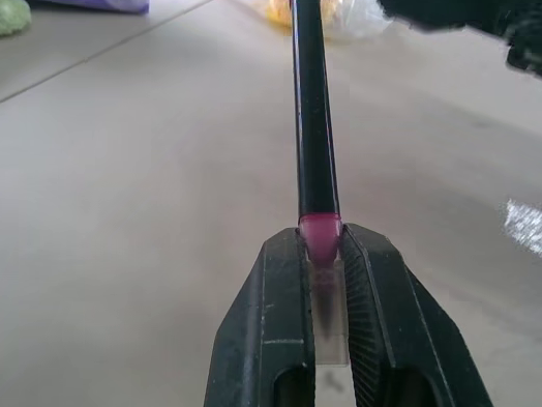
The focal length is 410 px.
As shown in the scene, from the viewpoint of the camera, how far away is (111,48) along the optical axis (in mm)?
294

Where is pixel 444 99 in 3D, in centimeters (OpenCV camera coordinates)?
(15.4, -9.2, 36.1)

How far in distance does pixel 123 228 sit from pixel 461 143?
0.832ft

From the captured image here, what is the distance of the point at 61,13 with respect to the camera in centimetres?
31.3

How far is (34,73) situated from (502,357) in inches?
11.48

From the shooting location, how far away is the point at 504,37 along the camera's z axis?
17.3 centimetres

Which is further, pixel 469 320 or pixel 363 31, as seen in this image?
pixel 363 31

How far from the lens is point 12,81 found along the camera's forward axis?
0.238 meters

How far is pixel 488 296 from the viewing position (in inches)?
7.66

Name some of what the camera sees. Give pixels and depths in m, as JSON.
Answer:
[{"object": "pen", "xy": [313, 124], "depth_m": 0.106}]

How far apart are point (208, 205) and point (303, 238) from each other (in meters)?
0.112

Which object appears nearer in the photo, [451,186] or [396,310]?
[396,310]

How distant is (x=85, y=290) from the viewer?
0.493 ft

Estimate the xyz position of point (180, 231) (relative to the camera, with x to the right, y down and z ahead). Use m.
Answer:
(-0.040, 0.013, 0.182)

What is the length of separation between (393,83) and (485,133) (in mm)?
89

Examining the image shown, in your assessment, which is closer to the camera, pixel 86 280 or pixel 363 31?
pixel 86 280

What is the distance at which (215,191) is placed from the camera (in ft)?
0.676

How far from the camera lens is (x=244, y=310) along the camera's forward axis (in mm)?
69
